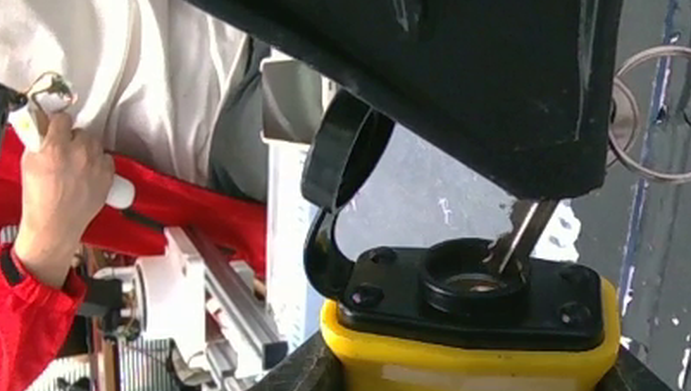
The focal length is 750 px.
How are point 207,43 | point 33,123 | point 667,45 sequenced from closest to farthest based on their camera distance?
point 667,45 → point 33,123 → point 207,43

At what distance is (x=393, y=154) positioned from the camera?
0.528m

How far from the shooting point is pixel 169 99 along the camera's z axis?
1.031m

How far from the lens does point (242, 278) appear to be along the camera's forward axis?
3.101ft

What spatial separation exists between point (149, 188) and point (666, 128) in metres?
0.845

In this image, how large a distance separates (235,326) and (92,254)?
0.291 metres

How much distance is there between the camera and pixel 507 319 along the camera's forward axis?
0.378 ft

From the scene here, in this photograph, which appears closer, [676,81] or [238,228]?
[676,81]

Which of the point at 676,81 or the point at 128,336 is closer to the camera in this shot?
the point at 676,81

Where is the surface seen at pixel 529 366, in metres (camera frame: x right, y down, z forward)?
(0.028, 0.026, 0.111)

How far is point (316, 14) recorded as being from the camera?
0.084 m

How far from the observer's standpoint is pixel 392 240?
0.538 m

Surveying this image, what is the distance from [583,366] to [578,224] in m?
0.249

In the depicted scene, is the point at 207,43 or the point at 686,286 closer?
the point at 686,286

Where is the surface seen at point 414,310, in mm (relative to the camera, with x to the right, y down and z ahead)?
(11, 19, 119)

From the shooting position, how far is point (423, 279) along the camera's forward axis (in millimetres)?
120

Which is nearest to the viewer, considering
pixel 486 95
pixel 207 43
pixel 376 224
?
pixel 486 95

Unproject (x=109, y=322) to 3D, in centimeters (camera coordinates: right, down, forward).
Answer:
(-29.8, 16.7, 102.1)

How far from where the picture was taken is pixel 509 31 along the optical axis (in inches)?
3.37

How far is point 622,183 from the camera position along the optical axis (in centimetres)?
31.8

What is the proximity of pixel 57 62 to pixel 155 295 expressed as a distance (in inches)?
12.18

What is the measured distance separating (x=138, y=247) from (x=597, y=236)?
836 mm

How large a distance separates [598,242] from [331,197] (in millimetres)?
251
